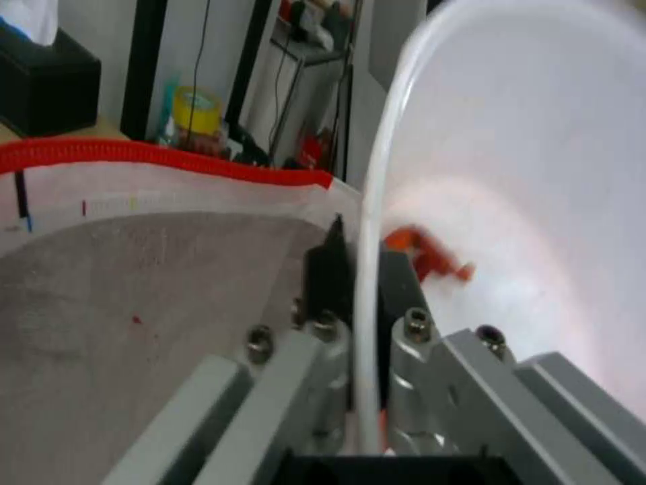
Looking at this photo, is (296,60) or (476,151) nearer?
(476,151)

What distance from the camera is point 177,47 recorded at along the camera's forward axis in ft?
2.839

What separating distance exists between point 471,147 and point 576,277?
0.296 ft

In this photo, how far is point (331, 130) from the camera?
251.9 cm

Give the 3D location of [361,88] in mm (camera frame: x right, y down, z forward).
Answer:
(270, -827, 2347)

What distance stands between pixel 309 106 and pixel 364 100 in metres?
0.544

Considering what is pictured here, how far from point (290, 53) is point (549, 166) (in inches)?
57.85

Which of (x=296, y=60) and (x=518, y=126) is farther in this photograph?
(x=296, y=60)

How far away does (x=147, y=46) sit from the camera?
2.359ft

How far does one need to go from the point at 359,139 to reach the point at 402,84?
7.874 ft

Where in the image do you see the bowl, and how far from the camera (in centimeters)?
(537, 168), 19.5 centimeters

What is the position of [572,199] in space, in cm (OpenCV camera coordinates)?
(14.8, -1.9, 19.3)

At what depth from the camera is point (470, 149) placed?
0.629 feet

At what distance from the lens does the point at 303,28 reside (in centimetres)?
170.4

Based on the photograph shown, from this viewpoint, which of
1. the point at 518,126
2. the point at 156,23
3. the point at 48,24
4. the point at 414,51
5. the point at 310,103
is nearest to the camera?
the point at 414,51

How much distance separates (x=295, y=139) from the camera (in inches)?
79.45

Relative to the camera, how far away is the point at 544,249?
8.07 inches

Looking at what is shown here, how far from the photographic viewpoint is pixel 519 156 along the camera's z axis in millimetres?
195
